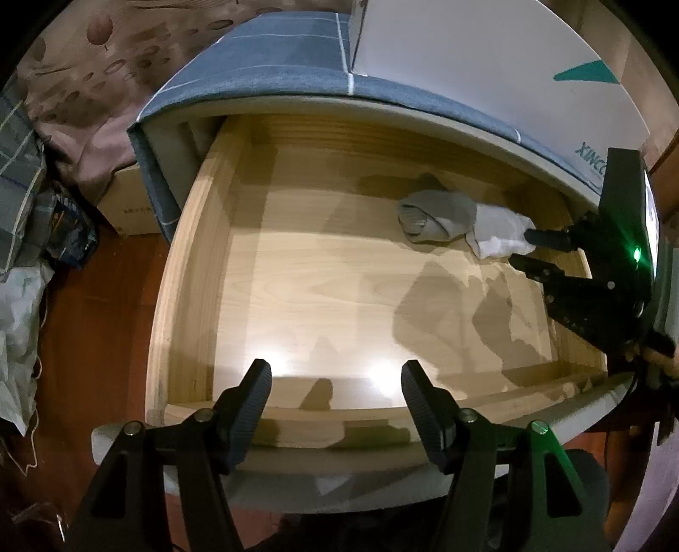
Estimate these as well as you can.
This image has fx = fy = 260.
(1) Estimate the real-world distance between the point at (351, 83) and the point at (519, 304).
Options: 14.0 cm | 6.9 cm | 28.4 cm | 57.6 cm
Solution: 28.4 cm
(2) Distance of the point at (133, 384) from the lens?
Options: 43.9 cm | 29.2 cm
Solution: 43.9 cm
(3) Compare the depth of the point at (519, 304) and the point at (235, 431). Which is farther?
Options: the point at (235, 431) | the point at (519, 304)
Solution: the point at (519, 304)
